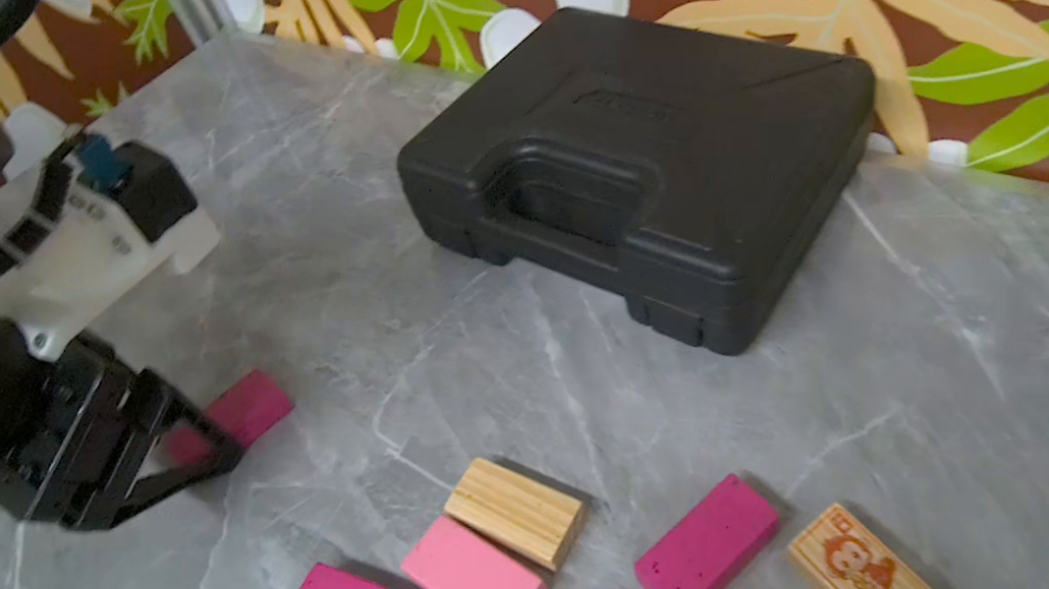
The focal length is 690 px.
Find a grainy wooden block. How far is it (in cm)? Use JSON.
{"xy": [506, 507], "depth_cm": 31.5}
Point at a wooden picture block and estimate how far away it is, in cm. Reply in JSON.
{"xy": [860, 574], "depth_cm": 27.3}
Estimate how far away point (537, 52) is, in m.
0.454
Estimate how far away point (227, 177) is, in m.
0.541
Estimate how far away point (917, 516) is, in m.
0.300
